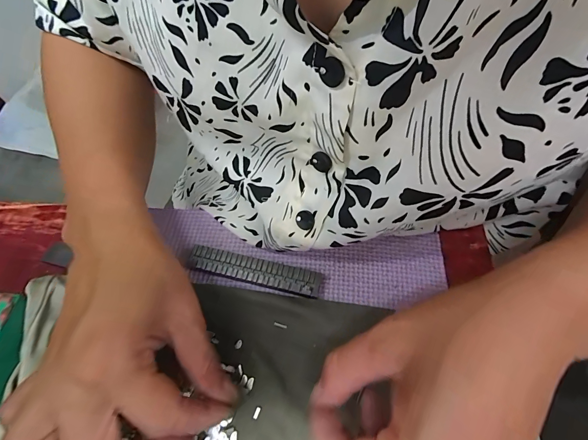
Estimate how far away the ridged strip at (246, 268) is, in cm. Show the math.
Opposite edges: (186, 255), (322, 287)
True span ≈ 10.3 cm
Span in pixels = √((322 - 186)² + (287 - 255)²) = 140 px
Focal length ≈ 320 px
Distance from the camera = focal length × true span / span in pixels = 320 × 10.3 / 140 = 23.5 cm
